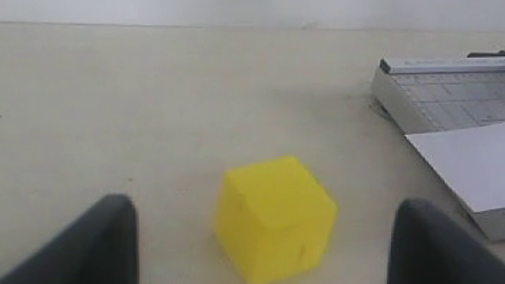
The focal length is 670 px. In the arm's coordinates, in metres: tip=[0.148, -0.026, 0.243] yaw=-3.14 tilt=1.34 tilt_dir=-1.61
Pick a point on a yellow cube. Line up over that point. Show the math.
Yellow cube: at (275, 217)
Going straight down, the gripper lands: below the image
Offset right in the image ≈ 0.053 m
Offset up in the image ≈ 0.245 m
Image right, in the arm's axes = (cos(yaw), sin(yaw)) = (cos(-3.14), sin(-3.14)) = (-1.000, -0.002)
Image up, in the arm's axes = (-sin(yaw), cos(yaw)) = (0.002, -1.000)
Move = offset right * image right + offset up * image up = 0.053 * (-1.000, -0.002) + 0.245 * (0.002, -1.000) = (-0.053, -0.245) m
Goal = tip + move = (0.148, -0.026) + (-0.053, -0.245) = (0.095, -0.271) m
Distance to move = sqrt((-0.053)^2 + (-0.245)^2) = 0.251 m
Lined up before the move (within 0.02 m)? 0.251 >= 0.02, so no
